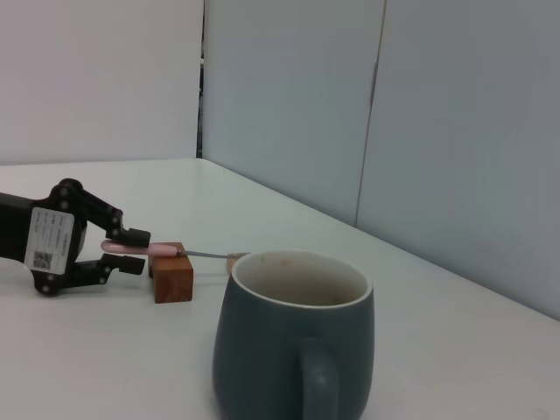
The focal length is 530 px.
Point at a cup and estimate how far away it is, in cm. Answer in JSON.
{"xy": [294, 346], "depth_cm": 25.4}
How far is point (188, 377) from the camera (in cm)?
33.8
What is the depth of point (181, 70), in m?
0.892
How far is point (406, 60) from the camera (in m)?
0.581
